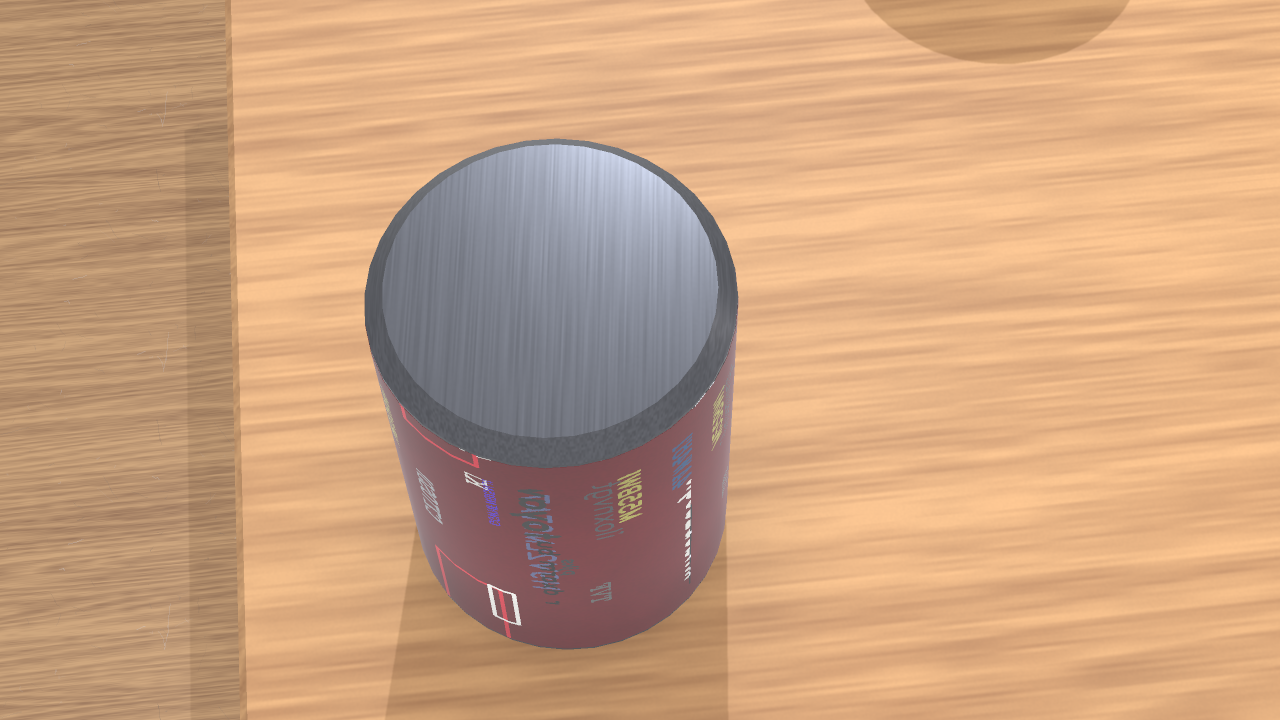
the point at x=1195, y=606/the can seen at x=559, y=386 farther from lens:
The point at x=1195, y=606.
further back: the point at x=575, y=93 or the point at x=542, y=598:
The point at x=575, y=93.
range to the point at x=911, y=331:
0.54 m.
distance the can seen at x=559, y=386 to the point at x=1195, y=606:
0.18 m.
the point at x=360, y=289 range from camera:
0.55 m.
